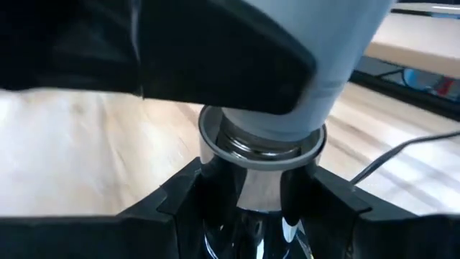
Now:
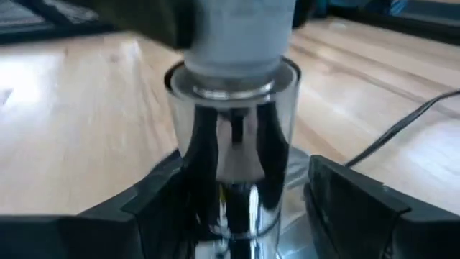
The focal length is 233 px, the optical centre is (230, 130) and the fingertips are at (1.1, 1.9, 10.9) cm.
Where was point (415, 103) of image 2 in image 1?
[348, 156]
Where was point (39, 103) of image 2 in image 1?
out of view
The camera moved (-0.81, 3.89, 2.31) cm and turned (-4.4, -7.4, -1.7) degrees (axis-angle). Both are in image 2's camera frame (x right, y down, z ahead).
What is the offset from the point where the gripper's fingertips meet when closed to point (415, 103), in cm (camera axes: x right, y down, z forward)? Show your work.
Same point in image 1: (348, 156)
Lens distortion: small
With the camera's turn undone = (348, 156) rotated by (4.4, 7.4, 1.7) degrees = (387, 144)
Parallax in y = 144 - 103 = 41 px
Pixels from centre = 144 - 130 = 14 px
Depth = (focal length * move down - pixels from centre * move ahead) / parallax = (233 * 3.89 - 14 * 2.31) / 41 = (906.37 - 32.34) / 41 = 874.03 / 41 = 21.3 cm
Right of the camera: about 17.1 cm
Down from the camera: about -2.5 cm
From the fingertips = (right, down, depth) - fingertips = (17.1, -2.5, 21.3) - (1.1, 1.9, 10.9) = (16.0, -4.4, 10.4) cm
Would closing now pinch that exact spot? no
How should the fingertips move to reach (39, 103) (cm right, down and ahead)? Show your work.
Same point in image 1: out of view, so can't triangulate
Depth: about 23.3 cm
Right of the camera: about -19.4 cm
Down from the camera: about -2.7 cm
From the fingertips = (right, down, depth) - fingertips = (-19.4, -2.7, 23.3) - (1.1, 1.9, 10.9) = (-20.5, -4.6, 12.4) cm
Would closing now pinch that exact spot? no
